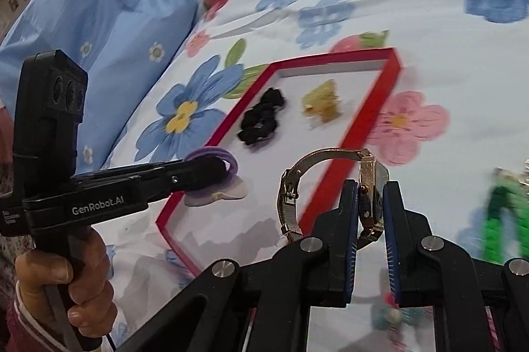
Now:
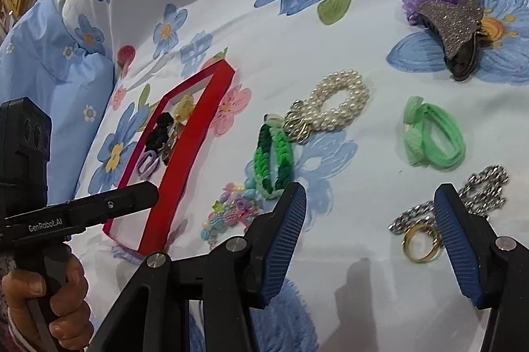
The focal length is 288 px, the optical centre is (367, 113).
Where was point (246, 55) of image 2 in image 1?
[426, 54]
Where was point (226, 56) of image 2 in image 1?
[389, 44]
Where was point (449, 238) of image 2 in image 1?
on the gripper
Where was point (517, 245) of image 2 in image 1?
on the gripper
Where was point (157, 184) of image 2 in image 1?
[257, 192]
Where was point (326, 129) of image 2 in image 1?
out of view
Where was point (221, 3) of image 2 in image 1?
out of view
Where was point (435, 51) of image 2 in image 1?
out of view
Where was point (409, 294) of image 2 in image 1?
out of view
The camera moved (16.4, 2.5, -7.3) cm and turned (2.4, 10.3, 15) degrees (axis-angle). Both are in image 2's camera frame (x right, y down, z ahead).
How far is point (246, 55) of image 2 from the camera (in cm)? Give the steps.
In image 1: (426, 54)
Lens distortion: too large to triangulate
Estimated depth ≈ 38.1 cm
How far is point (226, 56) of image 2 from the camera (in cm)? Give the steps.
In image 1: (389, 44)
Lens distortion: too large to triangulate
Estimated depth ≈ 40.7 cm
